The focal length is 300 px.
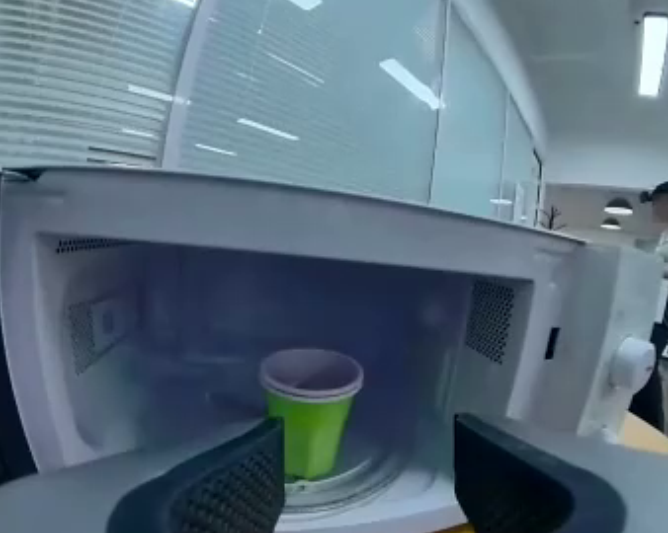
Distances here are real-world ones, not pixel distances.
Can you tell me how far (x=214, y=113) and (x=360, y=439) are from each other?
75.4 centimetres

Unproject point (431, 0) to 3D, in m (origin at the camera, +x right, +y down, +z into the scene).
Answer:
(0.462, -1.393, 1.196)

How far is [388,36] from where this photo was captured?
103.4cm

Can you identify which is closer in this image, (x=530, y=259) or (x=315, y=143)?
(x=530, y=259)

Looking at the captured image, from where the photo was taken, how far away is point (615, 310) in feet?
0.500

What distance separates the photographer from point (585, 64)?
242.8 centimetres

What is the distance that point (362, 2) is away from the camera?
2.983 feet

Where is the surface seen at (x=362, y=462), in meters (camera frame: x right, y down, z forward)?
(0.022, 0.173, 0.231)

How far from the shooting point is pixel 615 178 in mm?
2998

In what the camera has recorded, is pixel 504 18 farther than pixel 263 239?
Yes

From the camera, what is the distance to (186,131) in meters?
0.641

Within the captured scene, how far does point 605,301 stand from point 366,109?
106.5cm

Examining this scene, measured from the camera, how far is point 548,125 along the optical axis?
354.2 centimetres

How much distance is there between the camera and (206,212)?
127mm

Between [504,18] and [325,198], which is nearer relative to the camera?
[325,198]

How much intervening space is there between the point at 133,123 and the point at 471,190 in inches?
71.64

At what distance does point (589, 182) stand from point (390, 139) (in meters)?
4.071

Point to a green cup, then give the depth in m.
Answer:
[309,409], 0.191 m
